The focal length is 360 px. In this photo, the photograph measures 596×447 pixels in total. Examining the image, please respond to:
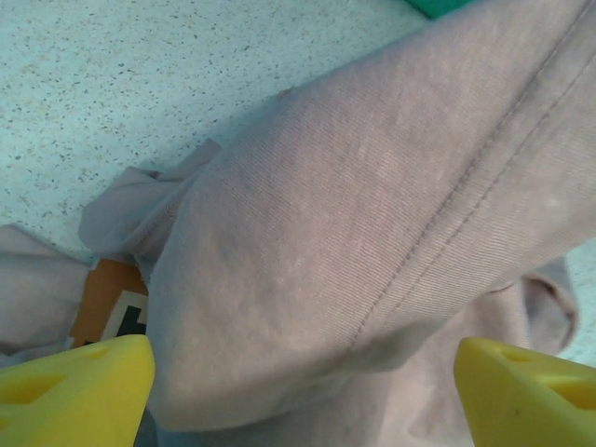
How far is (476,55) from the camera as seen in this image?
0.075 metres

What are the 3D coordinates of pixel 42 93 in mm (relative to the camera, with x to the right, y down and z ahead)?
(-195, -99, 273)

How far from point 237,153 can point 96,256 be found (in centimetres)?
17.8

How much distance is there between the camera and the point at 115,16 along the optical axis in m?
0.323

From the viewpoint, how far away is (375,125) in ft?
0.257

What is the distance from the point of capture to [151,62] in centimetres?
30.4

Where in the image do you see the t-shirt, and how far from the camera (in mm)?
[326, 186], 81 mm

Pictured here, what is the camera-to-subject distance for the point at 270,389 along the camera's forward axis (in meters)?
0.101

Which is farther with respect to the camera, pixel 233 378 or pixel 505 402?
pixel 233 378

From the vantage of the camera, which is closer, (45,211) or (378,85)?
(378,85)

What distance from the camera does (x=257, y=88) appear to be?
0.309m

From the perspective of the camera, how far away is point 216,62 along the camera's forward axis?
1.035 feet

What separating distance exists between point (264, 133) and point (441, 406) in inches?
6.20

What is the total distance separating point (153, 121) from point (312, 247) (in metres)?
0.240

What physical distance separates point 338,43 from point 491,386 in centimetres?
34.7

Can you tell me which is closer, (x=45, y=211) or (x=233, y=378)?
(x=233, y=378)

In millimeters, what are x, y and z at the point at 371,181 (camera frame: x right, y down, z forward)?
(16, -9, 80)

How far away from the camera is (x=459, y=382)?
0.092m
